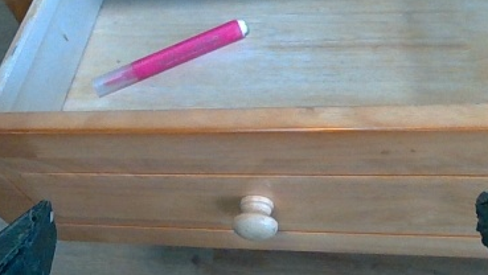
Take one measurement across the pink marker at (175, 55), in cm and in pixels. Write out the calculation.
Real span ≈ 12.9 cm
Opposite edges: (96, 88), (246, 26)
Span in pixels = √((246 - 96)² + (88 - 26)²) = 162 px
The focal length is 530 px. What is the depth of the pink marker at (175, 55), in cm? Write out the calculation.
Distance from the camera = focal length × real span / span in pixels = 530 × 12.9 / 162 = 42.2 cm
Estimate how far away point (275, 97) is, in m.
0.388
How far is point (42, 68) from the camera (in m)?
0.390
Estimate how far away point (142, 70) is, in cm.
41.9
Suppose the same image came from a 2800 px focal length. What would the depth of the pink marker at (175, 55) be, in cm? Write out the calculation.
Distance from the camera = focal length × real span / span in pixels = 2800 × 12.9 / 162 = 223.0 cm
